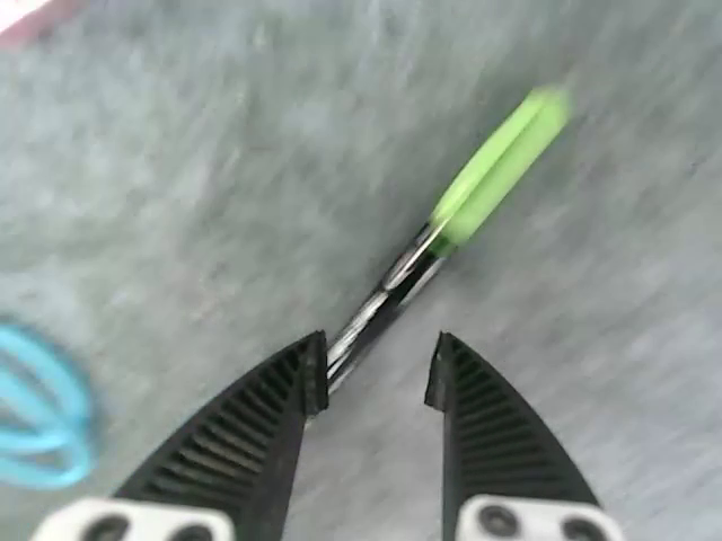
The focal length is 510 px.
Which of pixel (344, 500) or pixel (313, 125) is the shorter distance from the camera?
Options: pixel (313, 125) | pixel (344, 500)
pixel (313, 125)

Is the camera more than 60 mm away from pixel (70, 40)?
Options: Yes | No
Yes

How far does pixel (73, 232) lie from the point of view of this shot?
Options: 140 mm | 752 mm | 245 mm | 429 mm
140 mm

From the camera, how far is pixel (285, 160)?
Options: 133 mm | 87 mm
133 mm

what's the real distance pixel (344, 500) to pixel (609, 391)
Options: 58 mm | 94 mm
94 mm

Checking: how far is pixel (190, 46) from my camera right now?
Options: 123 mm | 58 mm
123 mm

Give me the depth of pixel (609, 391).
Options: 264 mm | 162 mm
162 mm

